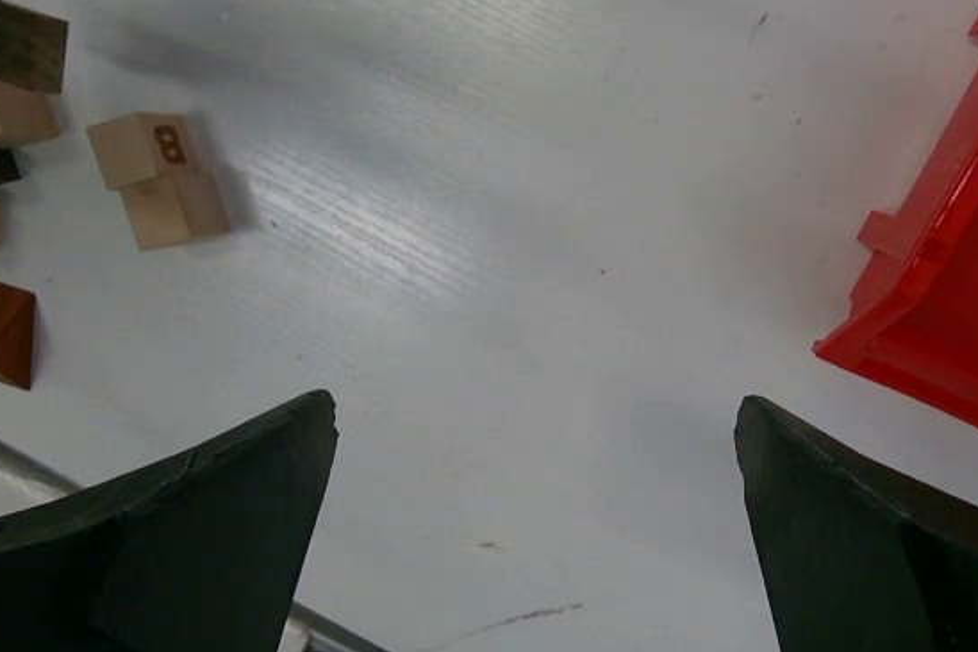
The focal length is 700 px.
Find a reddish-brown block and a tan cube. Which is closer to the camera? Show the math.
Reddish-brown block: at (2, 308), depth ≈ 37.1 cm
Tan cube: at (138, 147), depth ≈ 31.4 cm
Compare the depths: 31.4 < 37.1
Answer: tan cube
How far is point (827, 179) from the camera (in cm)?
29.9
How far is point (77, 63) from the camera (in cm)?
34.2
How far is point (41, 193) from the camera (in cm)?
36.2
